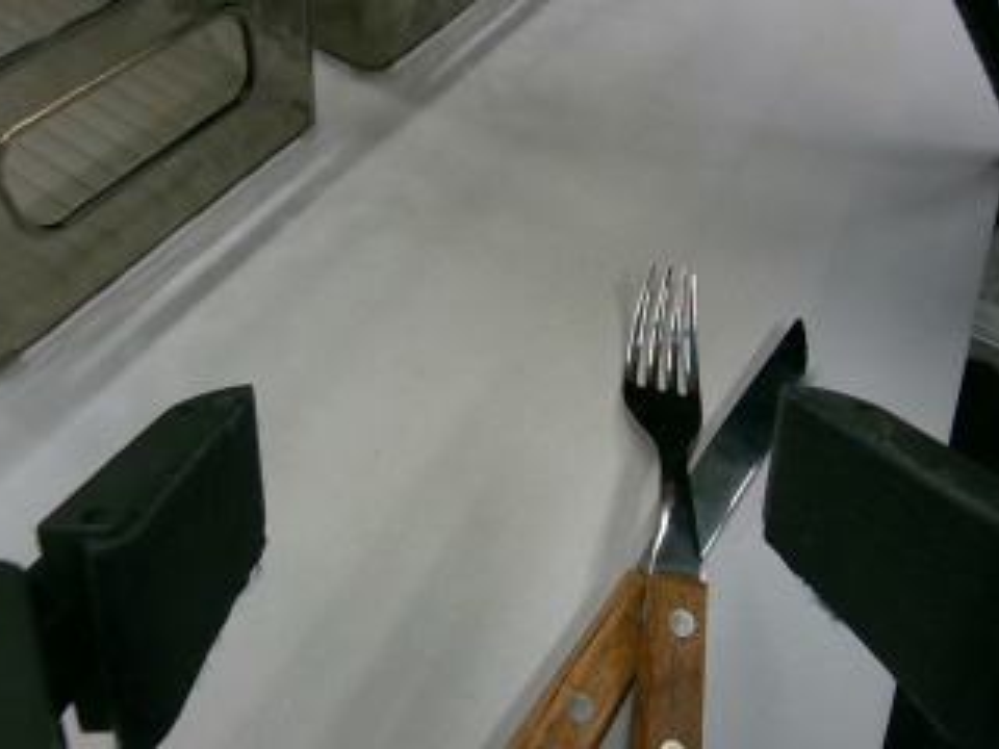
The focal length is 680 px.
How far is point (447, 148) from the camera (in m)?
0.258
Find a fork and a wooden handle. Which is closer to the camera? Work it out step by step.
Fork: at (663, 366), depth ≈ 21.1 cm
Wooden handle: at (569, 719), depth ≈ 14.7 cm
Depths: 14.7 < 21.1
Closer to the camera: wooden handle
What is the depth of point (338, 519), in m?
0.176
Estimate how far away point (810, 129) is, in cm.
28.7
